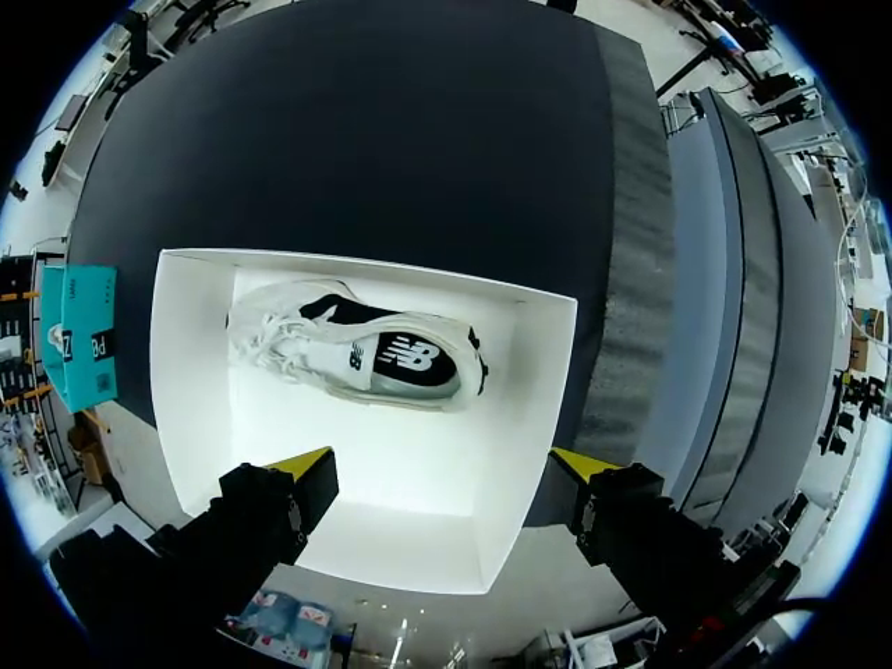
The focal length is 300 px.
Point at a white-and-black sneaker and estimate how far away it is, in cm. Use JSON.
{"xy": [370, 350], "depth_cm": 24.7}
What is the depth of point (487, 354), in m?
0.335
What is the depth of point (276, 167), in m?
0.300
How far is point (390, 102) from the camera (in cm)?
29.4
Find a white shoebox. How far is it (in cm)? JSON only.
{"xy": [195, 377], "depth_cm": 25.9}
